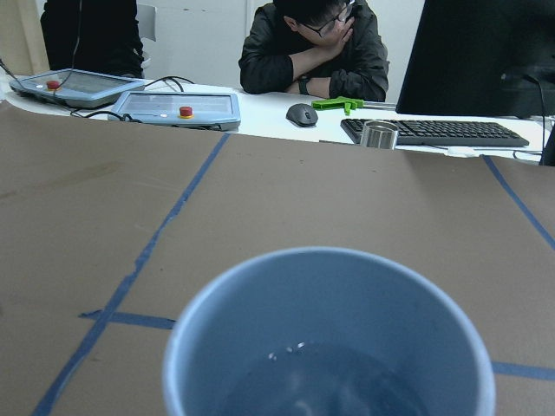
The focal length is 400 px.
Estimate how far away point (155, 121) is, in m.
0.873
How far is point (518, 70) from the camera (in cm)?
66.6
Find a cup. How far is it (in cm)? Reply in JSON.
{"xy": [380, 134], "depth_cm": 64.9}
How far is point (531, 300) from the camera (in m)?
0.340
